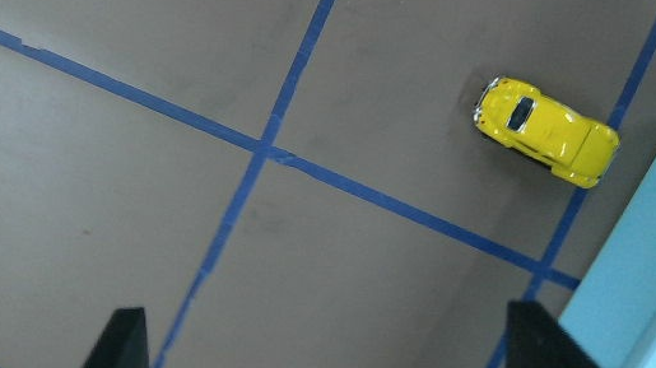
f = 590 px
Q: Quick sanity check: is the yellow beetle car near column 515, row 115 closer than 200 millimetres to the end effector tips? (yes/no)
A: No.
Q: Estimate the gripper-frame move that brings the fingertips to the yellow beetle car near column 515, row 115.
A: Right: 155 millimetres; up: 26 millimetres; forward: 262 millimetres.
